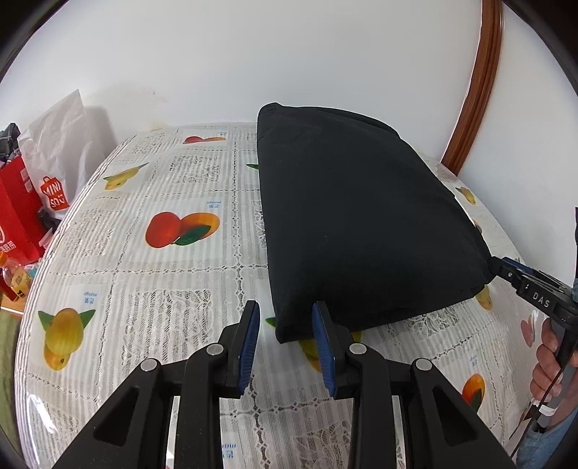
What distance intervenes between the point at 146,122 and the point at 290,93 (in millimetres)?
341

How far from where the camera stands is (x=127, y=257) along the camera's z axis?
185mm

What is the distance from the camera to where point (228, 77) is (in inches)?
14.02

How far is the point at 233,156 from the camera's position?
0.33 metres

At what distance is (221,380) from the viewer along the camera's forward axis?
0.213ft

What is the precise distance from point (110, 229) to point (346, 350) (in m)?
0.27

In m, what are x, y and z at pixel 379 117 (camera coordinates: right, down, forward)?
(0.247, -0.352, 0.474)

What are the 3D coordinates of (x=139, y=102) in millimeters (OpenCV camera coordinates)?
(-332, -336, 338)

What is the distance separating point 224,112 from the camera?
41.8 centimetres

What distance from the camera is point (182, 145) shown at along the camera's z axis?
1.128 feet

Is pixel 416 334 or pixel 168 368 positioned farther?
pixel 416 334

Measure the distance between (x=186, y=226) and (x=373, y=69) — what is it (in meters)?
0.54

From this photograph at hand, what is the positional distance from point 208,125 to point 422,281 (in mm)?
488

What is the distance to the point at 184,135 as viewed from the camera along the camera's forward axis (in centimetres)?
37.4

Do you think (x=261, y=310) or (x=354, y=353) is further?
(x=261, y=310)

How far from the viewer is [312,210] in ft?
0.57

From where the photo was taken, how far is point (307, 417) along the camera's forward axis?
12.3 centimetres

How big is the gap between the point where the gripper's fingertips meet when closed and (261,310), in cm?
5.1

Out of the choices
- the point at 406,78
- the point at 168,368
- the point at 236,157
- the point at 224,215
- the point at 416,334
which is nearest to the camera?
the point at 168,368

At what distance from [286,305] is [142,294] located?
0.13m

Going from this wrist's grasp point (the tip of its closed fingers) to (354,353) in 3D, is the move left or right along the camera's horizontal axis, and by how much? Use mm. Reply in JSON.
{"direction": "right", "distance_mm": 25}

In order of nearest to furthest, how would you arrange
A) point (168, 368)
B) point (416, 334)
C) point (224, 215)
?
point (168, 368) → point (416, 334) → point (224, 215)

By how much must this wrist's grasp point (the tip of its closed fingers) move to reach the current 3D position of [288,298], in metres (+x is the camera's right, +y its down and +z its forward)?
(0.002, -0.005, 0.006)

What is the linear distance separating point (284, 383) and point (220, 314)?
0.240ft

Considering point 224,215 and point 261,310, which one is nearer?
point 261,310

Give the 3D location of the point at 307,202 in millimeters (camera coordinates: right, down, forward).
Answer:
(17, -39, 179)

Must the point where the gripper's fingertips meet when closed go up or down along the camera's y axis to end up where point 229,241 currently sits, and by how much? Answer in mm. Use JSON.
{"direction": "up", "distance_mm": 43}
